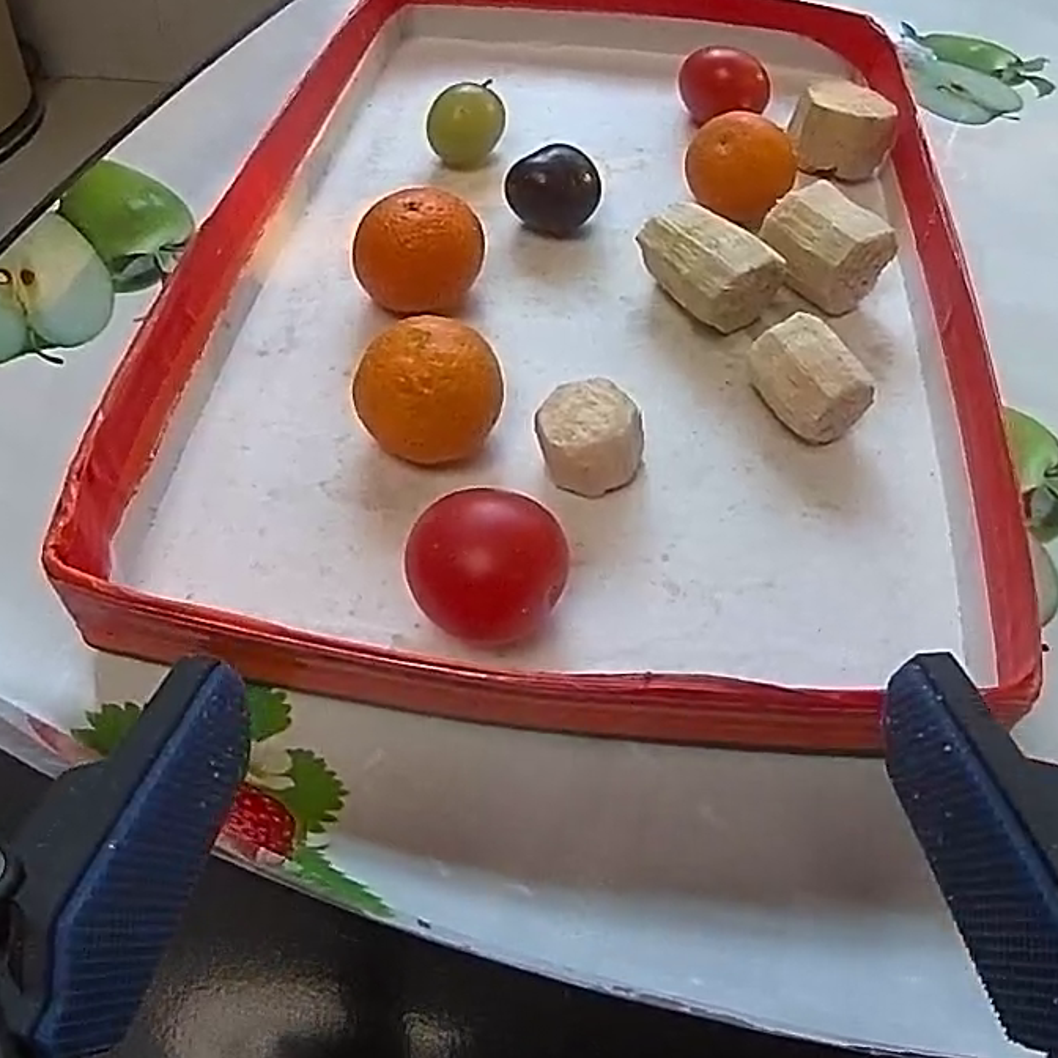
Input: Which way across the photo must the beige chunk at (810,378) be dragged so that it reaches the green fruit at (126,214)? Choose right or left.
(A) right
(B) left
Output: (B) left
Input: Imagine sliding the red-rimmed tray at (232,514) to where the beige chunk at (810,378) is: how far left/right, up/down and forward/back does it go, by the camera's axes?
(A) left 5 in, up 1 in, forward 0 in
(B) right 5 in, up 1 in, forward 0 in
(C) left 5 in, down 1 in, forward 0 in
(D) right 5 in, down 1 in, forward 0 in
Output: (B) right 5 in, up 1 in, forward 0 in
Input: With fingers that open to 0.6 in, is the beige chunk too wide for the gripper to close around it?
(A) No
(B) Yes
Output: (B) Yes
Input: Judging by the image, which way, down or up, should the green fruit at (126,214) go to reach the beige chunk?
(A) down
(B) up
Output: (A) down
